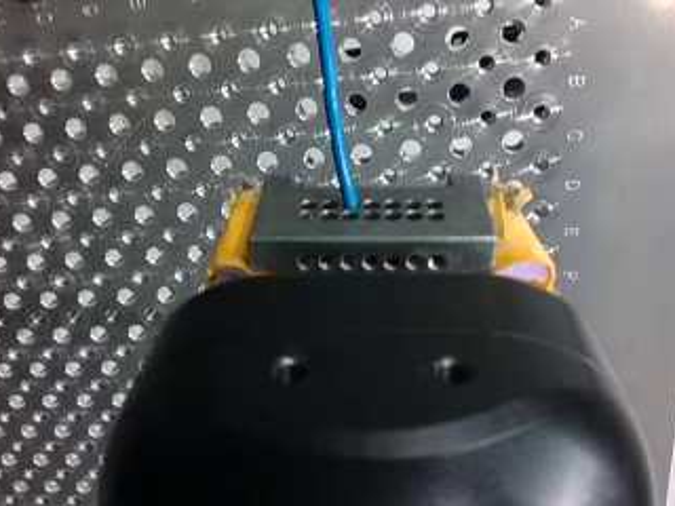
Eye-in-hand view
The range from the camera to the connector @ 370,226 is 4.8 inches.
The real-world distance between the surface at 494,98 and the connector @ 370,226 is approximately 5.6 inches.
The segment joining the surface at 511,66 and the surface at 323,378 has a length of 7.5 inches.
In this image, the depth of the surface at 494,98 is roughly 9.5 inches.
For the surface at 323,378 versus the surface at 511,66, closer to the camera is the surface at 323,378.
